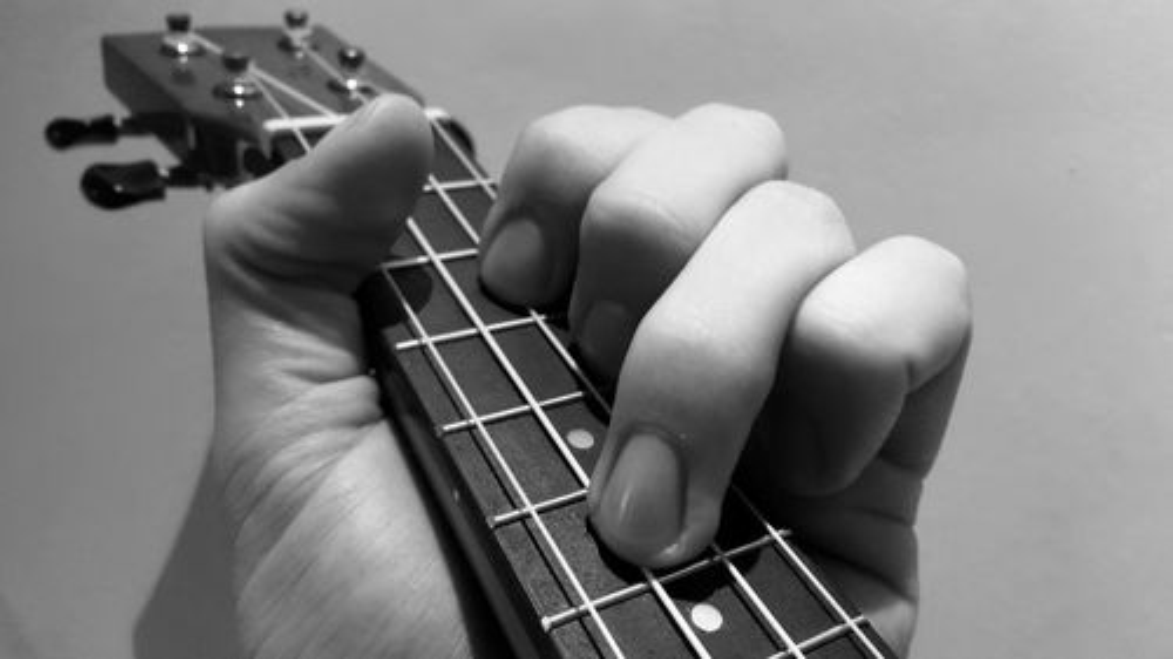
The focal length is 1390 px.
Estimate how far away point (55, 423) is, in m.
0.421
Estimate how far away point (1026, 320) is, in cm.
39.9
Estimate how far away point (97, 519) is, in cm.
41.6
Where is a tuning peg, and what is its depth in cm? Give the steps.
Position in the image: (111, 127)
Endpoints: (45, 134), (184, 123)
Apparent size = √((184 - 45)² + (134 - 123)²) = 139 px
True size ≈ 3.4 cm
Distance from the camera = focal length · true size / apparent size = 1390 · 3.4 / 139 = 34.0 cm
